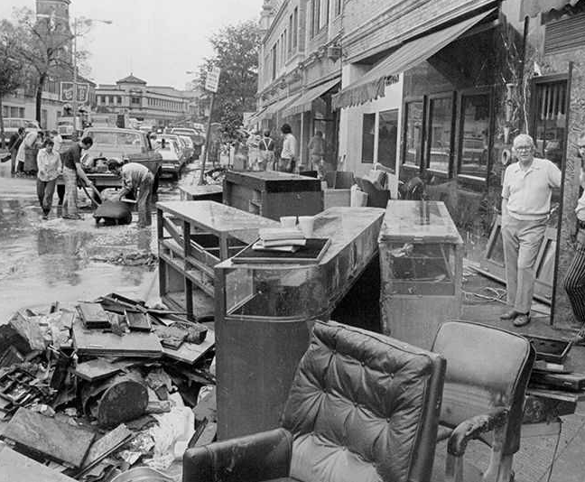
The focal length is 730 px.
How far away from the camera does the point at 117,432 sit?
4.54 meters

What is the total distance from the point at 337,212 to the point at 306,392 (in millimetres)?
4113

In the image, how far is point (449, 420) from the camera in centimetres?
353

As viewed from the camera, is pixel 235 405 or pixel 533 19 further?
pixel 533 19

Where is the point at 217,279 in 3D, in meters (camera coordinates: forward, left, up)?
(4.20, 0.43, -0.22)

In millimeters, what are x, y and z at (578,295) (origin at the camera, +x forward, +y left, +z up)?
(6556, -2570, -491)

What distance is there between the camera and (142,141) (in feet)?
74.8

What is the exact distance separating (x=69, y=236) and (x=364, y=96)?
20.3ft

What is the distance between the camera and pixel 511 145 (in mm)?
8953

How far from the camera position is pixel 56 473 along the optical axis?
397cm

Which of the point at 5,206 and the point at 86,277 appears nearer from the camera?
the point at 86,277

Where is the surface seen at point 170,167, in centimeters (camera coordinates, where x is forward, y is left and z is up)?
(2744, 457, 275)

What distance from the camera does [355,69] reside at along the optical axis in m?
18.5

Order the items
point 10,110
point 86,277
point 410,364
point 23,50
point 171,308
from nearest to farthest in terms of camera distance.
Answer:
1. point 410,364
2. point 171,308
3. point 86,277
4. point 23,50
5. point 10,110

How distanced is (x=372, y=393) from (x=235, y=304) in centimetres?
146

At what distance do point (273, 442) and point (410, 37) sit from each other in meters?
11.2

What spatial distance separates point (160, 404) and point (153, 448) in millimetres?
483

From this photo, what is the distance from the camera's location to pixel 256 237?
6.40 metres

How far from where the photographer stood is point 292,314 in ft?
13.4

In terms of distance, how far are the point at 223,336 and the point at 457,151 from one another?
7.92 metres

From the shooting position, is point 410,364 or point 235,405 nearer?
point 410,364

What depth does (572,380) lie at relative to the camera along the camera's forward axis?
3576 mm

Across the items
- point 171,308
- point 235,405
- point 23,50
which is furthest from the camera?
point 23,50
